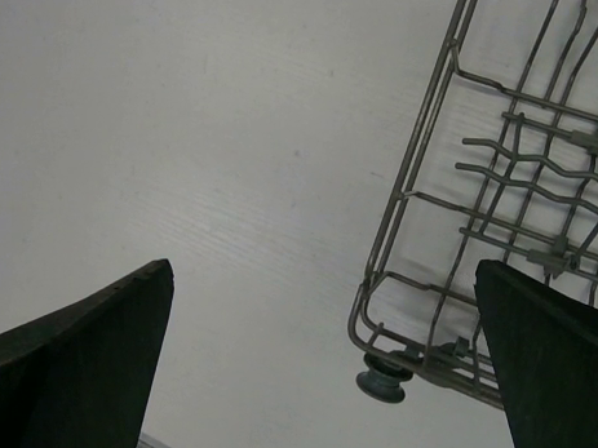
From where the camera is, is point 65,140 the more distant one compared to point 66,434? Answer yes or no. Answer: Yes
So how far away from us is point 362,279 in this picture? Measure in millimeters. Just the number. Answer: 369
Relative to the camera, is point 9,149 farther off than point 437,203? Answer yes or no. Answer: Yes
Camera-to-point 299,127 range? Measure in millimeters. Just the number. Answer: 373
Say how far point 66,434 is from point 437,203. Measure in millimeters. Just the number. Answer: 290
